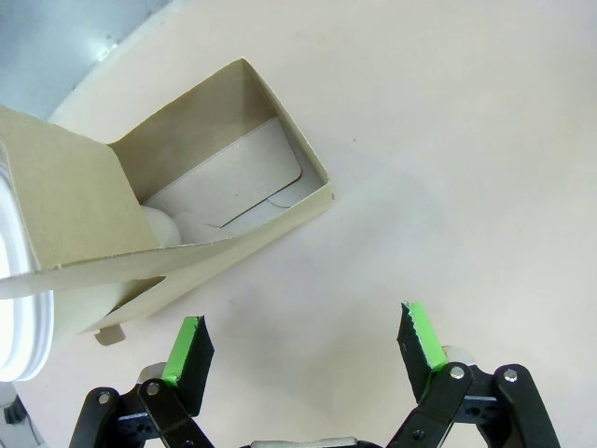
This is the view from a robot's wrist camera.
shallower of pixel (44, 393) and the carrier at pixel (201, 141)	the carrier at pixel (201, 141)
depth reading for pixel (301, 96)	0.25 m
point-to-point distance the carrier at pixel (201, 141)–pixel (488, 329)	0.25 m
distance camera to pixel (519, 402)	0.07 m
